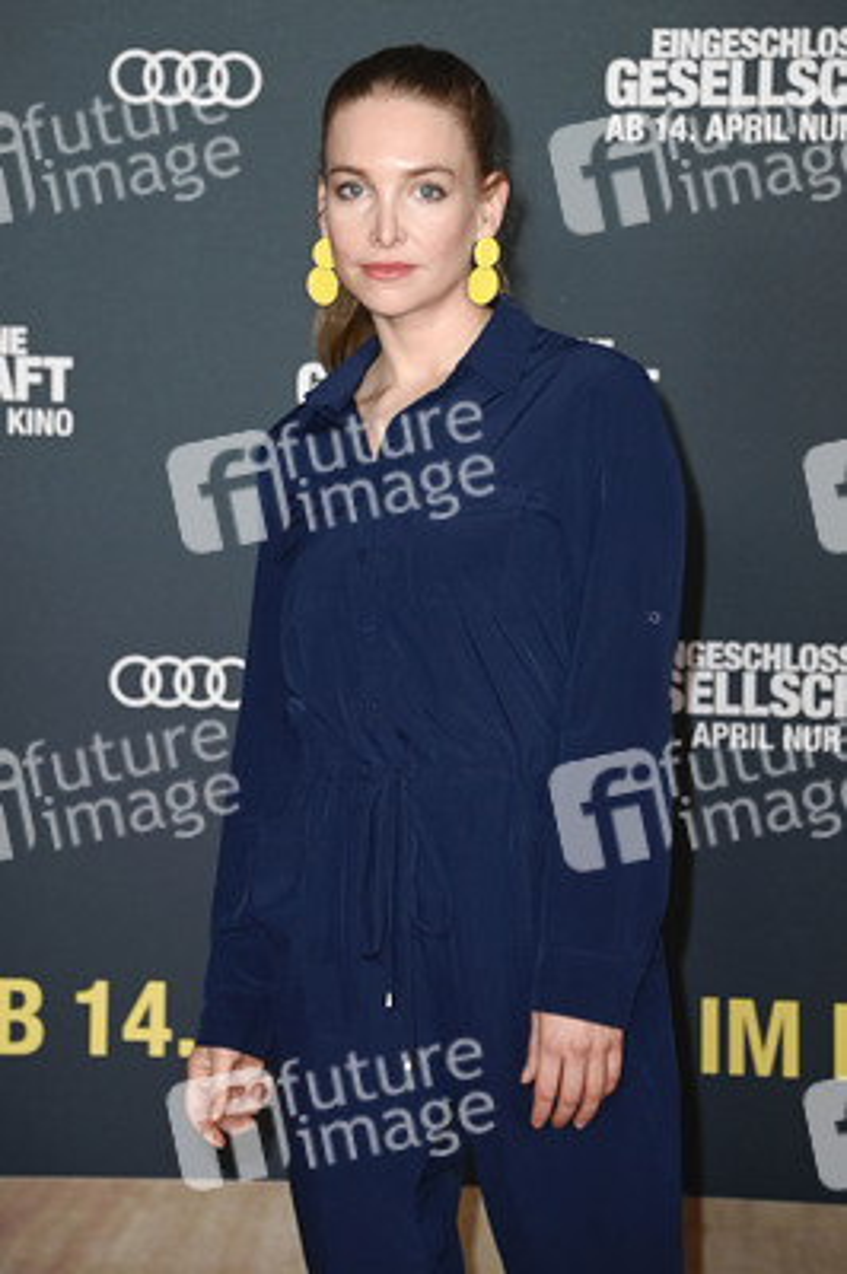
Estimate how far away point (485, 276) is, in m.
4.067
